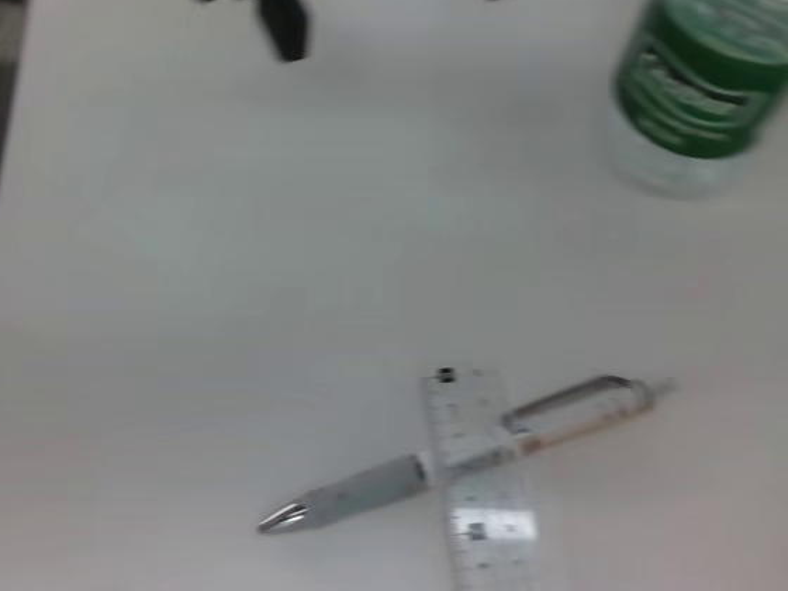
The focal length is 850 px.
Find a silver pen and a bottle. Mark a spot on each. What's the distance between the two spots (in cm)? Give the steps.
Silver pen: at (605, 401), depth ≈ 29.2 cm
Bottle: at (701, 75), depth ≈ 27.7 cm
Offset across the image ≈ 11.1 cm
Depth offset = 29.2 - 27.7 = 1.5 cm
Straight-line distance = sqrt(offset across the image^2 + depth offset^2) = sqrt(11.1^2 + 1.5^2) = 11.2 cm
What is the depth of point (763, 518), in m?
0.280
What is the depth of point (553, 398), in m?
0.295
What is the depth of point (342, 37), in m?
0.367
